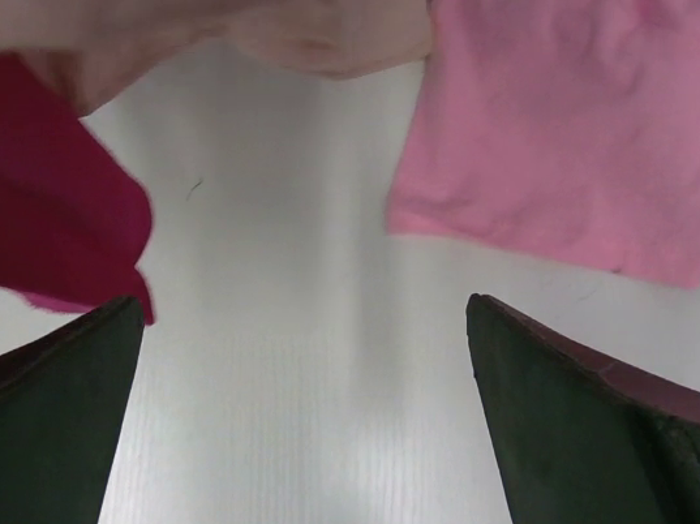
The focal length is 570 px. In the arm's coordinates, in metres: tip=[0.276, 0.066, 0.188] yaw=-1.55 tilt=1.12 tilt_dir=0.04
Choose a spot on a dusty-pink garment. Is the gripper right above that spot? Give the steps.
Dusty-pink garment: pixel (641, 41)
Going straight down, the gripper lands at: (315, 343)
Error right in the image ≈ 0.174 m
Error up in the image ≈ 0.152 m
Image right, in the arm's axes = (cos(yaw), sin(yaw)) = (cos(-1.55), sin(-1.55)) = (0.021, -1.000)
Image up, in the arm's axes = (-sin(yaw), cos(yaw)) = (1.000, 0.021)
Move = error right × image right + error up × image up = 0.174 × (0.021, -1.000) + 0.152 × (1.000, 0.021) = (0.156, -0.171) m
Goal = tip + move = (0.276, 0.066) + (0.156, -0.171) = (0.432, -0.105) m
Distance to move = √(0.156² + (-0.171)²) = 0.231 m
Lined up (within 0.02 m)? 0.231 ≥ 0.02, so no
